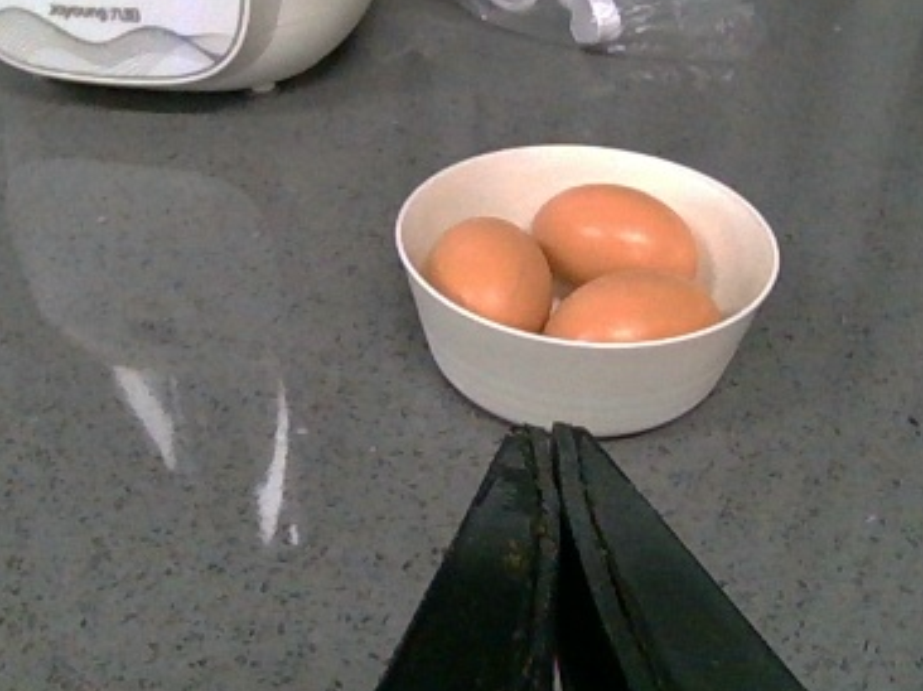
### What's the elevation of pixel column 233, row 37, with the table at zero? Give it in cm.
4.9

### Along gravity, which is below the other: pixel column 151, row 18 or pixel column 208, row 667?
pixel column 208, row 667

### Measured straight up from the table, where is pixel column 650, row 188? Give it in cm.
4.1

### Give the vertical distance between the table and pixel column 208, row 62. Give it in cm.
3.6

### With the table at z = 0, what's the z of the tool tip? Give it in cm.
13.8

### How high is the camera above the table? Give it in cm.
20.9

